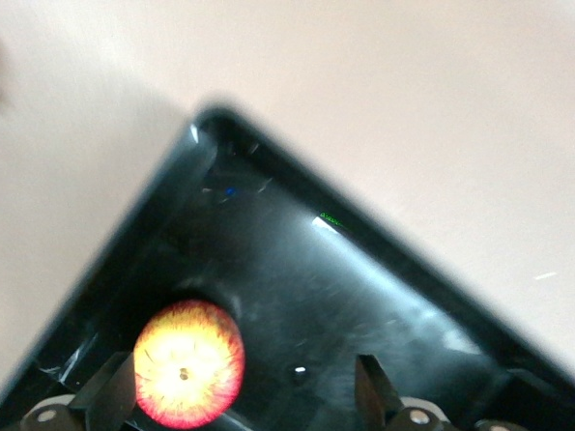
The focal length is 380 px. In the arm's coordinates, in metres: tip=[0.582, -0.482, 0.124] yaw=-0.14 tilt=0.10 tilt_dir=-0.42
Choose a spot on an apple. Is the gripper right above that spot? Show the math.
Apple: at (189, 348)
Spot straight below the gripper: (239, 299)
Gap right in the picture ≈ -0.031 m
Gap up in the picture ≈ -0.010 m
Picture right, in the arm's axes = (cos(yaw), sin(yaw)) = (cos(-0.14), sin(-0.14)) = (0.990, -0.140)
Picture up, in the arm's axes = (-sin(yaw), cos(yaw)) = (0.140, 0.990)
Move = gap right * picture right + gap up * picture up = -0.031 * (0.990, -0.140) + (-0.010) * (0.140, 0.990) = (-0.032, -0.006) m
Target = tip + move = (0.582, -0.482) + (-0.032, -0.006) = (0.550, -0.488) m
Length of the move = sqrt((-0.032)^2 + (-0.006)^2) = 0.033 m
Lined up (within 0.02 m)? 0.033 >= 0.02, so no
